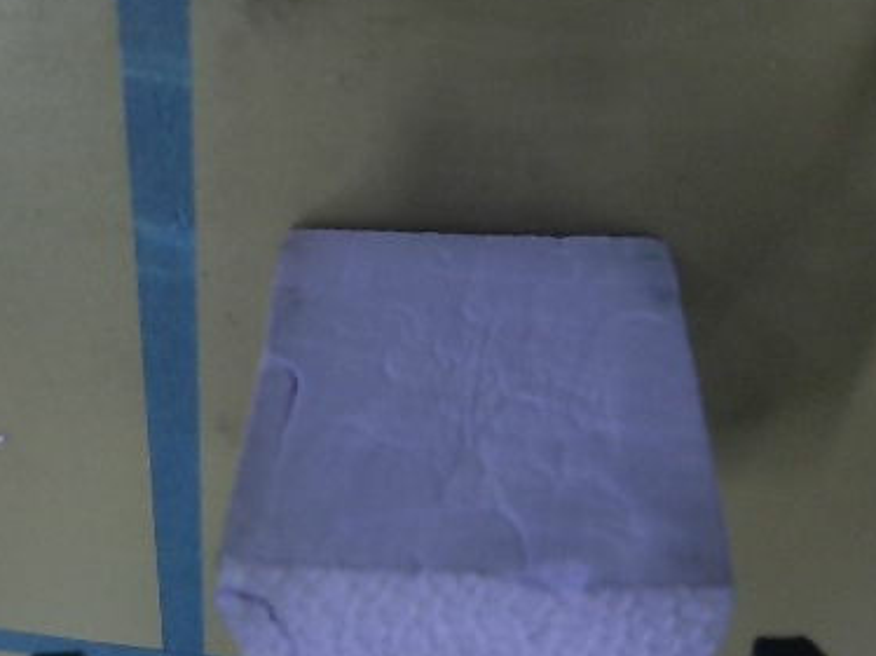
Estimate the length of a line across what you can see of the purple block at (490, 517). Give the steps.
Actual span ≈ 5.8 cm
Edge pixels: (230, 499), (725, 534)
Apparent span = √((725 - 230)² + (534 - 499)²) = 496 px
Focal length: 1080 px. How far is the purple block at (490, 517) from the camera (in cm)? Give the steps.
Depth = focal length × actual span / apparent span = 1080 × 5.8 / 496 = 12.6 cm
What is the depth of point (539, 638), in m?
0.13
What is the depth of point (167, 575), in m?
0.24
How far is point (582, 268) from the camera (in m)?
0.16
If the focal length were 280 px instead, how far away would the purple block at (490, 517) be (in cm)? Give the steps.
Depth = focal length × actual span / apparent span = 280 × 5.8 / 496 = 3.3 cm
